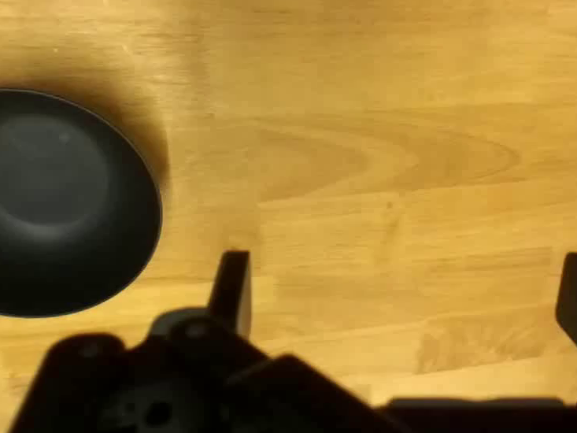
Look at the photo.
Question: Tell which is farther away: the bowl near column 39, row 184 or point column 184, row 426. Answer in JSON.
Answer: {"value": "bowl near column 39, row 184"}

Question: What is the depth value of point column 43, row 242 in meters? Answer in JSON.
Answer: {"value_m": 0.448}

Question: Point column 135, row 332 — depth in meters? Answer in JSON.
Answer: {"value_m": 0.523}

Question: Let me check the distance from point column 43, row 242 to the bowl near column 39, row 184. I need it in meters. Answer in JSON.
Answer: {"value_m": 0.047}

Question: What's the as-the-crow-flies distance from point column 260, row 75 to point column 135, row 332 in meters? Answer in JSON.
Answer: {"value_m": 0.258}

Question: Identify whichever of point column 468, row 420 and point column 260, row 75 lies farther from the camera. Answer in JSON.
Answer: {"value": "point column 260, row 75"}

